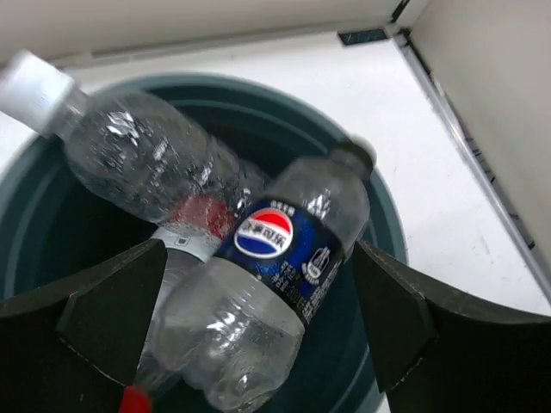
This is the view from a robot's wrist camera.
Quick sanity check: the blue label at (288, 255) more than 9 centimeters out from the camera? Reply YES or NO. YES
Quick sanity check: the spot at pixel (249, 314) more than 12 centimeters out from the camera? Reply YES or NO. YES
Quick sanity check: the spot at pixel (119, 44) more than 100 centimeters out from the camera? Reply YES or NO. NO
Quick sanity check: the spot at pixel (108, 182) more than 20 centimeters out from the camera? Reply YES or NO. NO
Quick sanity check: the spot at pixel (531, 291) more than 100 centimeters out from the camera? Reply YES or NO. NO
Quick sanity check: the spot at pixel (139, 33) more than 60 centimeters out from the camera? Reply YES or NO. NO
